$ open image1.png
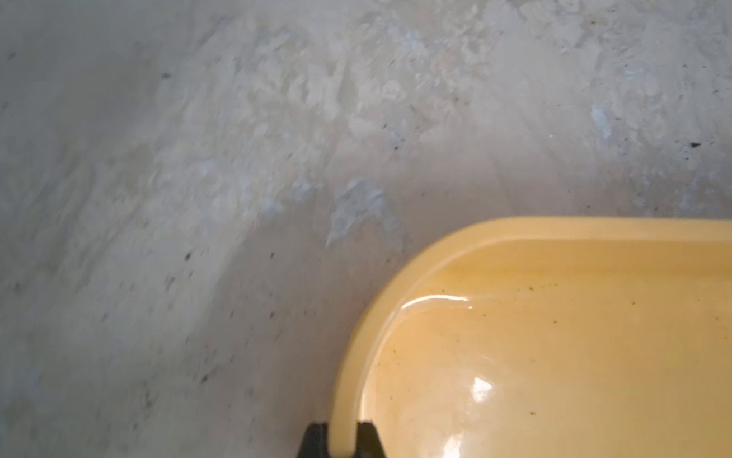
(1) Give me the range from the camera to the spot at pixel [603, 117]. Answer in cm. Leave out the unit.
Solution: 18.2
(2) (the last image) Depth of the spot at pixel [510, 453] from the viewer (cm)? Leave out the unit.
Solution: 13.8
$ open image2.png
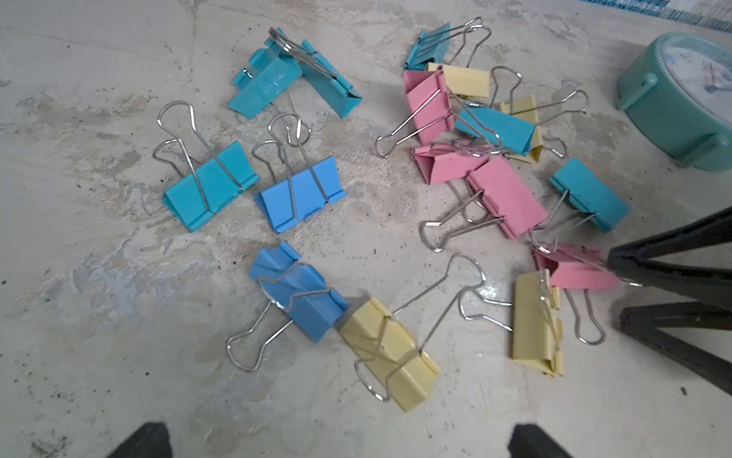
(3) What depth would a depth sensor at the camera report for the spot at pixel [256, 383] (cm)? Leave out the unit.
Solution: 17.6
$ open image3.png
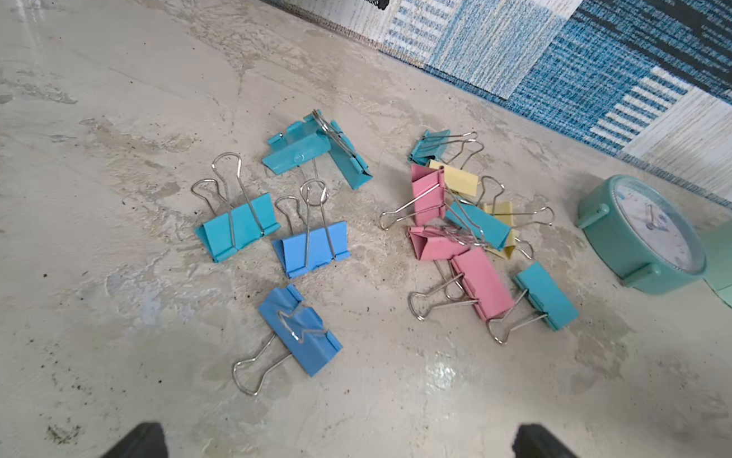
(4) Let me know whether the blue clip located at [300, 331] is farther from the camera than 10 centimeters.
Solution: Yes
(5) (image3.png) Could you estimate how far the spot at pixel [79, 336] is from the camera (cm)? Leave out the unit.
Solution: 18.1
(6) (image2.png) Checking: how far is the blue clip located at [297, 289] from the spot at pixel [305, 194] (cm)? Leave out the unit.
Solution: 5.9
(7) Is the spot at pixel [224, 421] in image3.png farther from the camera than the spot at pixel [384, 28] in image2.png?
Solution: No
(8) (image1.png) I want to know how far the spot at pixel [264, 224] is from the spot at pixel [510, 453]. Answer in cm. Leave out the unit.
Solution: 12.0
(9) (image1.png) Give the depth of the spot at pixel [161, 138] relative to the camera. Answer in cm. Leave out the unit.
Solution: 14.6
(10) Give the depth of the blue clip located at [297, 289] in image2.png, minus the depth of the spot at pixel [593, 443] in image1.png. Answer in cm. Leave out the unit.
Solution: 4.0
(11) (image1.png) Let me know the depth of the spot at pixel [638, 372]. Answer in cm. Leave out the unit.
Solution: 15.2
